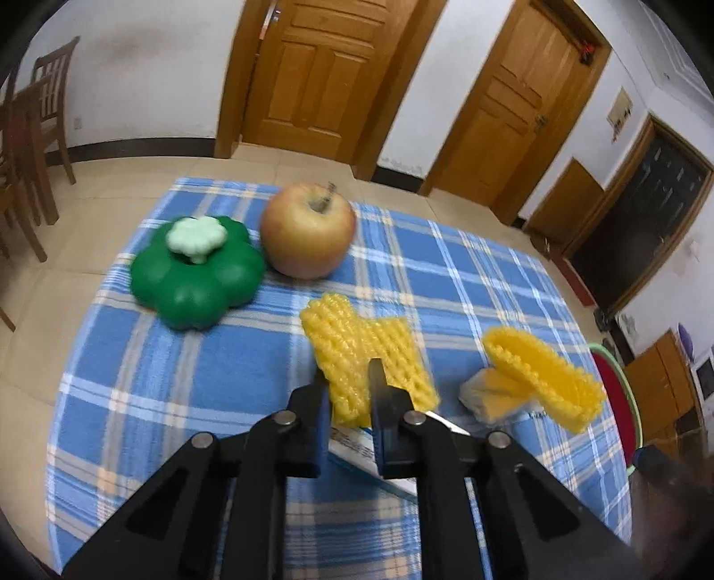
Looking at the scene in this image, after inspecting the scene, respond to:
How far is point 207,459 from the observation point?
57mm

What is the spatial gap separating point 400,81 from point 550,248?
2.12 m

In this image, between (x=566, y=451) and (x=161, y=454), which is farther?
(x=566, y=451)

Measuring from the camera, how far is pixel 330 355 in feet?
0.35

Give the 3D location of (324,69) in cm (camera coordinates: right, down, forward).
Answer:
(-17.8, -134.2, 122.2)

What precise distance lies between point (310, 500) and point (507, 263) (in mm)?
359

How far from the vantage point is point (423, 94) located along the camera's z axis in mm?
1207

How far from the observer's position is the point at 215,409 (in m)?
0.12

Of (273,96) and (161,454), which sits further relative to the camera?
(273,96)

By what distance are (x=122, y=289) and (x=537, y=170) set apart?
7.994 ft

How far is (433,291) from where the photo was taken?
0.24 meters

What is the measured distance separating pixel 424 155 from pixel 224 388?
1.77 metres

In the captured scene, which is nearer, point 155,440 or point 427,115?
point 155,440

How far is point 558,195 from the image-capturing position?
5.880ft

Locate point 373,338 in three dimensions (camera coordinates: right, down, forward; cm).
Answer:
(0.9, 2.0, 12.4)

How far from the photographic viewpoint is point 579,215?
1.95 metres

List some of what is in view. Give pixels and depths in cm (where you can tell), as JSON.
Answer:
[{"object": "crumpled wrapper", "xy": [487, 397], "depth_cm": 15.1}, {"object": "yellow foam mesh fruit sleeve", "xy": [357, 357]}, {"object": "blue plaid tablecloth", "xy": [446, 277], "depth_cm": 26.2}]

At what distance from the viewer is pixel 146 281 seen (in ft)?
0.43
